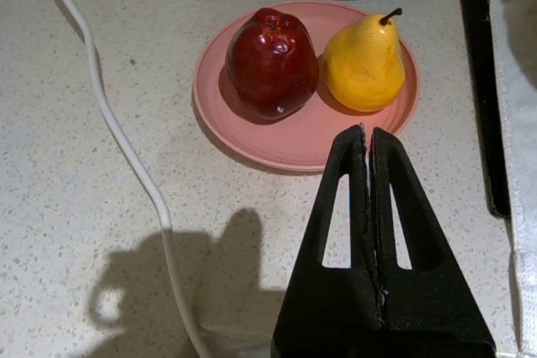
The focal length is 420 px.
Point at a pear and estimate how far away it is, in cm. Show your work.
Position in the image: (364, 72)
Endpoints: (361, 19), (366, 111)
Size in pixels = √((366 − 361)² + (111 − 19)²) = 92 px
Actual size ≈ 7.4 cm
Distance = focal length × actual size / size in pixels = 420 × 7.4 / 92 = 33.8 cm
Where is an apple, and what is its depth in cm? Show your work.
Position in the image: (273, 72)
Endpoints: (248, 20), (298, 108)
Size in pixels = √((298 − 248)² + (108 − 20)²) = 101 px
Actual size ≈ 7.6 cm
Distance = focal length × actual size / size in pixels = 420 × 7.6 / 101 = 31.6 cm
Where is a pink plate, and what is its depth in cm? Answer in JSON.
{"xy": [287, 143], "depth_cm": 34.0}
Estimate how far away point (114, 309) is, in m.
0.27
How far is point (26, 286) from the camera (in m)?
0.28
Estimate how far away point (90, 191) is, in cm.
31.5
